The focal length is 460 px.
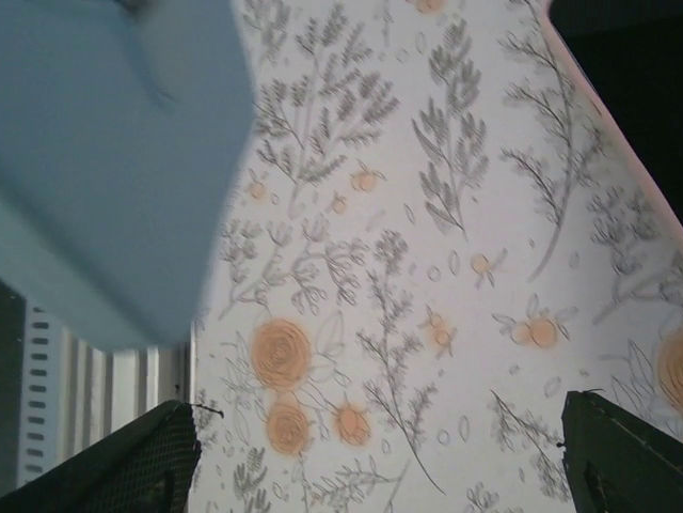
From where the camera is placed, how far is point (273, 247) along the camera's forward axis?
0.875 feet

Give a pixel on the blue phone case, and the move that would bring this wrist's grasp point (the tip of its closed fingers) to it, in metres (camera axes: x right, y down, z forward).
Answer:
(68, 160), offset (-0.041, -0.046, -0.039)

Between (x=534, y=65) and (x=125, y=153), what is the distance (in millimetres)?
205

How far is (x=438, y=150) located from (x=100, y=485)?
0.657 ft

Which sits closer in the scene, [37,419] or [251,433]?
[251,433]

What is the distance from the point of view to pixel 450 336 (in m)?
0.219

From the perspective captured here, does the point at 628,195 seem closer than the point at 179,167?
No

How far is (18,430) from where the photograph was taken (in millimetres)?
342

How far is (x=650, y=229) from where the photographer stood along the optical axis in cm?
18.6

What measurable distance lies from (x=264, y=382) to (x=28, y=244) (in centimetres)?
22.3

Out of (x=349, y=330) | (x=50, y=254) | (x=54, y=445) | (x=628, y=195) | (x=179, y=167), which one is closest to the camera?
(x=50, y=254)

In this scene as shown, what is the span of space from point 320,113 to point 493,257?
125 mm

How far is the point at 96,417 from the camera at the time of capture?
312mm

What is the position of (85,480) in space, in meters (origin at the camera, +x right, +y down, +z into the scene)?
(-0.036, 0.032, 0.067)

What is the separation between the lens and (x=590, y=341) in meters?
0.192

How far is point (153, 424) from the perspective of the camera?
84 millimetres

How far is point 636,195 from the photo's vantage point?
0.620ft

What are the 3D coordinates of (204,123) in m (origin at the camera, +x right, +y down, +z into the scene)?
(-0.024, -0.024, 0.083)
